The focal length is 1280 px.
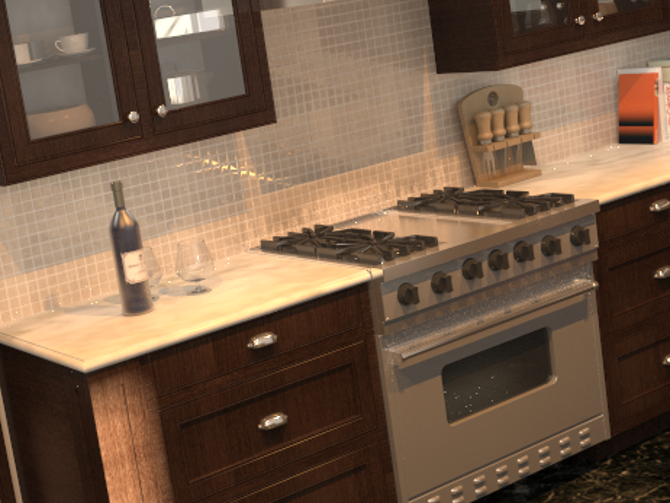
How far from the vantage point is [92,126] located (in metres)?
3.46

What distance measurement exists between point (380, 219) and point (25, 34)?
1519 millimetres

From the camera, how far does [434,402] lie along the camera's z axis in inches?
153

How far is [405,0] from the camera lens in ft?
14.8

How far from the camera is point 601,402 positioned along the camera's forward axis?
4.35m

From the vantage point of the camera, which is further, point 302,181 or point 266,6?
point 302,181

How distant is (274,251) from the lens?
411 centimetres

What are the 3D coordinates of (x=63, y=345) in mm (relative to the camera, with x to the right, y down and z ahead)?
(-713, 248, 3313)

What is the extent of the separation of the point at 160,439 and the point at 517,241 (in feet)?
4.33

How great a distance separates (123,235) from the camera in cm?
347

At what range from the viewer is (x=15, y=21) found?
3288 mm

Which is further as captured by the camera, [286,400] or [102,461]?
[286,400]

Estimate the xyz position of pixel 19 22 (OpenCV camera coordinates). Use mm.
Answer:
(-830, -605, 3297)

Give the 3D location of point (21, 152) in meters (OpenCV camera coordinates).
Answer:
(-0.83, -0.26, 3.32)

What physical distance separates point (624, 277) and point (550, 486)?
735 millimetres

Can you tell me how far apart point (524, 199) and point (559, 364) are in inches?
21.7

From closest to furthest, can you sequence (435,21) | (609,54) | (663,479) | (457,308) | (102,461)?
1. (102,461)
2. (457,308)
3. (663,479)
4. (435,21)
5. (609,54)

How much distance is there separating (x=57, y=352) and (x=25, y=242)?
1.75 feet

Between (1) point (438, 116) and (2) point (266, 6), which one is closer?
(2) point (266, 6)

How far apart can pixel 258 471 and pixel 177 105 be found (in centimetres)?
105

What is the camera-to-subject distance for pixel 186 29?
3620 millimetres

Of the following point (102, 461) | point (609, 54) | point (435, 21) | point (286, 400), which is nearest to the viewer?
point (102, 461)

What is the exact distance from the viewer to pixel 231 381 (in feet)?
11.3
